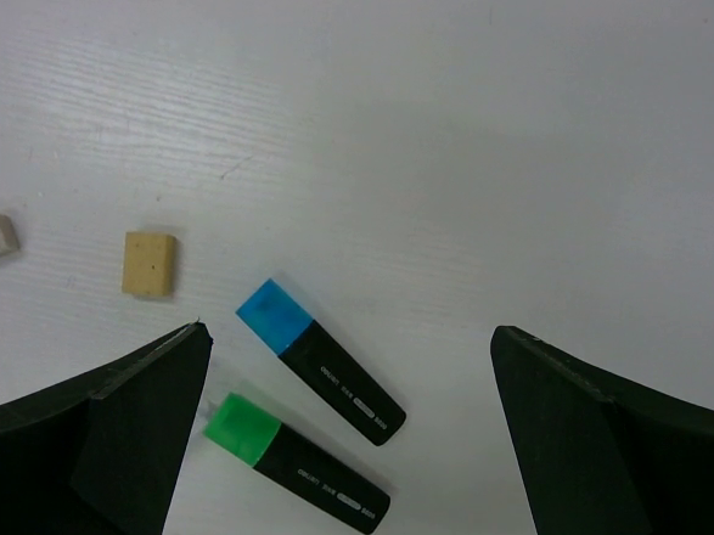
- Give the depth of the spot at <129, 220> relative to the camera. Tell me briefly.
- 25.1 centimeters.
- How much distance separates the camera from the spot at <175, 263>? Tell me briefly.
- Maybe 25.3 centimeters.
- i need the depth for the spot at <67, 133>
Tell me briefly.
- 24.9 centimeters or so.
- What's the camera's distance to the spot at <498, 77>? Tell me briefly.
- 27.0 centimeters, roughly.
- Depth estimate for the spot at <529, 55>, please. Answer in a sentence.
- The depth is 27.2 centimeters.
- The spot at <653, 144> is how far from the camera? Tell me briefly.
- About 27.8 centimeters.
